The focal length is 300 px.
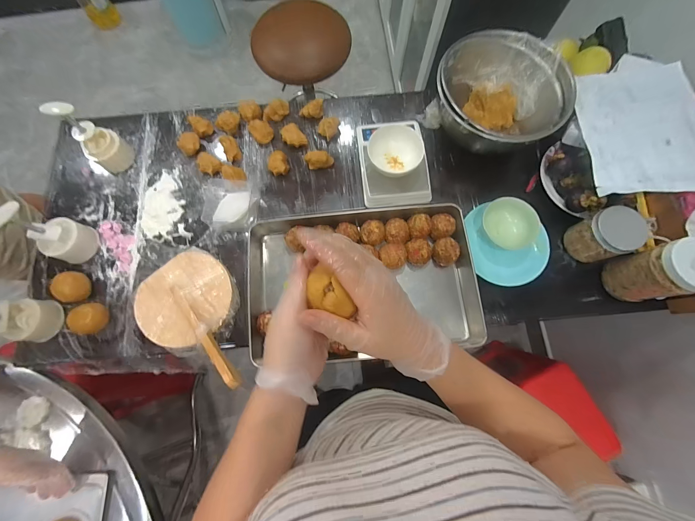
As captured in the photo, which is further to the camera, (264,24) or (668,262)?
(264,24)

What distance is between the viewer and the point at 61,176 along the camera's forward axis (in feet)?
2.33

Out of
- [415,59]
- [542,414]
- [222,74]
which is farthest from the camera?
[222,74]

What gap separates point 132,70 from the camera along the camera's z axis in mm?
1769

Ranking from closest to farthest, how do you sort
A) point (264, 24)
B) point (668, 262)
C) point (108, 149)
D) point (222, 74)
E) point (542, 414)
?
point (542, 414) < point (668, 262) < point (108, 149) < point (264, 24) < point (222, 74)

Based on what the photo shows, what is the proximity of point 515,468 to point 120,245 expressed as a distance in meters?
0.79

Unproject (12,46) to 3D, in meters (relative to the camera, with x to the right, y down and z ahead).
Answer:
(-1.951, -1.244, 1.738)

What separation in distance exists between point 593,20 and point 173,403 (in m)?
2.12

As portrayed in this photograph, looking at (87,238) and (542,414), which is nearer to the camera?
(542,414)

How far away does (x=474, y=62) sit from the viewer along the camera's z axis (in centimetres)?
67.3

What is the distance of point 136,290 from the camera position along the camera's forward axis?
24.42 inches

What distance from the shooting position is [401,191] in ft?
2.17

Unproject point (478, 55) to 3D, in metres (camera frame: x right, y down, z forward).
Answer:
(0.292, -0.457, 0.666)

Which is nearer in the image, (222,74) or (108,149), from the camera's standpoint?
(108,149)

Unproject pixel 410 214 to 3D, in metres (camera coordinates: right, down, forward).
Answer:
(0.135, -0.100, 0.645)

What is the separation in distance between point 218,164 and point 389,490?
0.69 meters

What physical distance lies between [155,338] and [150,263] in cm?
17.3

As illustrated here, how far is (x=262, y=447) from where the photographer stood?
0.28m

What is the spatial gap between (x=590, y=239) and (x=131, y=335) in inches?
36.77

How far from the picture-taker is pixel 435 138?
2.369 feet

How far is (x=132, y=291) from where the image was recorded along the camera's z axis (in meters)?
0.64

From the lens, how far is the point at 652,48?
76.6 centimetres

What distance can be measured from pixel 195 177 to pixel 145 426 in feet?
3.88
